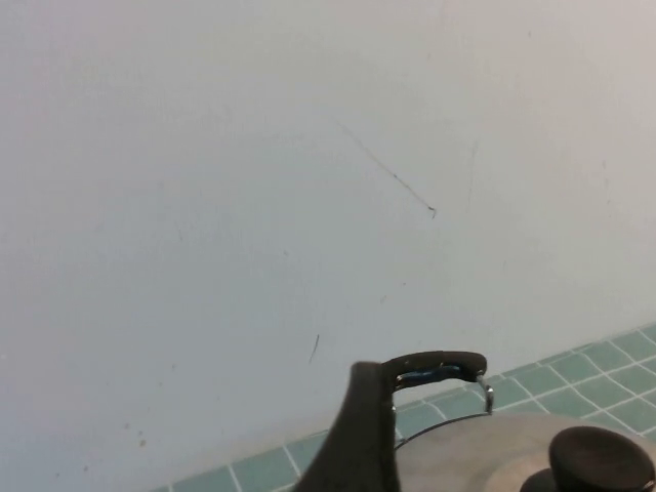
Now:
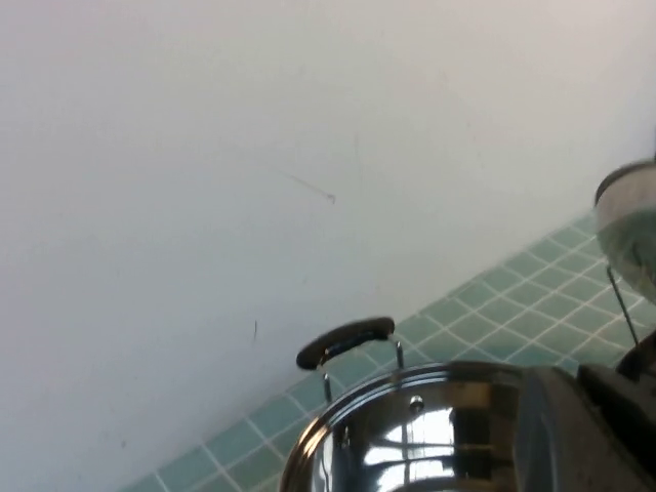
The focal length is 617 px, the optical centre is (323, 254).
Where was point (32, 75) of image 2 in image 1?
out of view
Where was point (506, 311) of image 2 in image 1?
[610, 393]
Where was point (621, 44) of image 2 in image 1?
out of view
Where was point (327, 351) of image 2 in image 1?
[400, 377]
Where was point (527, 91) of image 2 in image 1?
out of view
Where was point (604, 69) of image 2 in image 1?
out of view
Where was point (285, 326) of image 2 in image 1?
[349, 349]
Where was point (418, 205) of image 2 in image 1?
[527, 246]
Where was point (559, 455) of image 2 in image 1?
on the gripper
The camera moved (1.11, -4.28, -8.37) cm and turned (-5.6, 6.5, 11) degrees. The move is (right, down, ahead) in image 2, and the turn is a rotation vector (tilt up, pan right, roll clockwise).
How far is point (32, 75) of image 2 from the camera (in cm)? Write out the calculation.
In image 1: out of view, so can't triangulate
Depth ~ 41.2 cm
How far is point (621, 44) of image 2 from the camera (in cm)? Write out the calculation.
In image 1: out of view, so can't triangulate
Depth ~ 87.0 cm
